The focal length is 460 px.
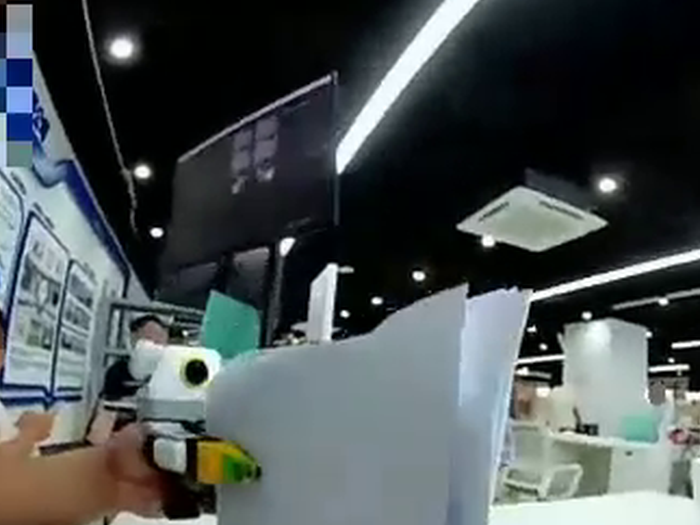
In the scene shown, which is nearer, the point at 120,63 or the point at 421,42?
the point at 421,42

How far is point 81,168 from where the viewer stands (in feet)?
10.310

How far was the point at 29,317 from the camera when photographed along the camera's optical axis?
248.3cm

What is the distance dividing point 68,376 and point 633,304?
625.8 centimetres

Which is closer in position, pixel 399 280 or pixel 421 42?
pixel 421 42

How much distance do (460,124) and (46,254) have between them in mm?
3008

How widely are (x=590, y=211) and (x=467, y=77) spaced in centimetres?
146.0

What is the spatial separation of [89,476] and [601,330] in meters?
5.896

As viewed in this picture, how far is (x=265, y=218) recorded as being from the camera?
993mm

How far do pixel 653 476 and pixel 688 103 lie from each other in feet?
9.094

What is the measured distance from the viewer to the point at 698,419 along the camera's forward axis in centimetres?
323.4

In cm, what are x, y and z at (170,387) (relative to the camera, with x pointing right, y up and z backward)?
(-15.0, -9.7, -34.7)

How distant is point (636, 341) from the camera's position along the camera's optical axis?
4.985m

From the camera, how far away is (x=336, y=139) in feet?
3.029

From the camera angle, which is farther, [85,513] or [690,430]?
[690,430]

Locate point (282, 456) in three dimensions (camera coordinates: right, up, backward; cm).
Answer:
(-3.9, -10.6, -23.6)

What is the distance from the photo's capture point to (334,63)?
2698 mm

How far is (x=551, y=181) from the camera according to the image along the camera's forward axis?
315.5 centimetres

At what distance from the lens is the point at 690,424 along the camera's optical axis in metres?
3.246

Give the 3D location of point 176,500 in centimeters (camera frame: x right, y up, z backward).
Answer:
(-15.5, -19.6, -33.5)

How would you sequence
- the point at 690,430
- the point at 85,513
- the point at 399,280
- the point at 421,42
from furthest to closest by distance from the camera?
1. the point at 399,280
2. the point at 690,430
3. the point at 421,42
4. the point at 85,513

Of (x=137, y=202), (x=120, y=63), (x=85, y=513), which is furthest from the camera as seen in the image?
(x=137, y=202)

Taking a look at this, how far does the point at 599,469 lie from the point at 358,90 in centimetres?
353.5
